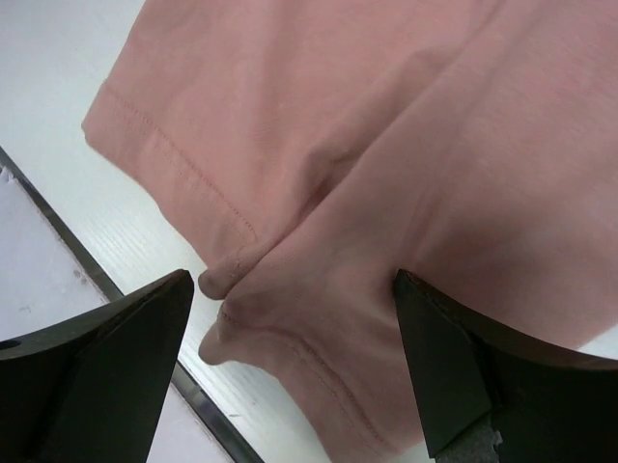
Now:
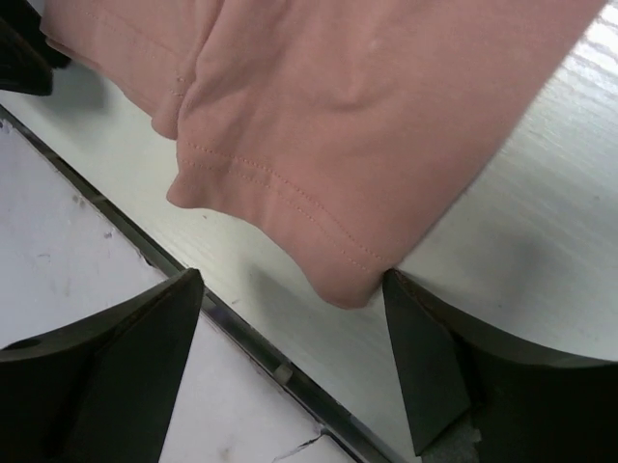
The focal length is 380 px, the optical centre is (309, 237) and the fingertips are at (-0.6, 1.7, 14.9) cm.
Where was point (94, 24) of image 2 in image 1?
[143, 141]
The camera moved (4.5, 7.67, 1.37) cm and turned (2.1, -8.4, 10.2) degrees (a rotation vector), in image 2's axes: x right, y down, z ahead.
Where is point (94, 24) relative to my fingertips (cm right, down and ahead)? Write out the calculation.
In image 1: (143, 141)
Lens distortion: small
Corrected for the turn = (143, 141) rotated by (-2.1, 8.4, -10.2) degrees = (194, 184)
Parallax in y = 184 - 24 = 160 px
Pixels from centre = 184 - 237 = -53 px
Depth = (focal length * move down - pixels from centre * move ahead) / parallax = (380 * 7.67 - (-53) * 1.37) / 160 = (2914.6 - (-72.61)) / 160 = 2987.21 / 160 = 18.7 cm
Right of the camera ≈ -10.8 cm
Down from the camera ≈ -10.7 cm
From the fingertips = (right, down, depth) - fingertips = (-10.8, -10.7, 18.7) - (-0.6, 1.7, 14.9) = (-10.2, -12.4, 3.8) cm
If I closed now, would that point be between the fingertips? no
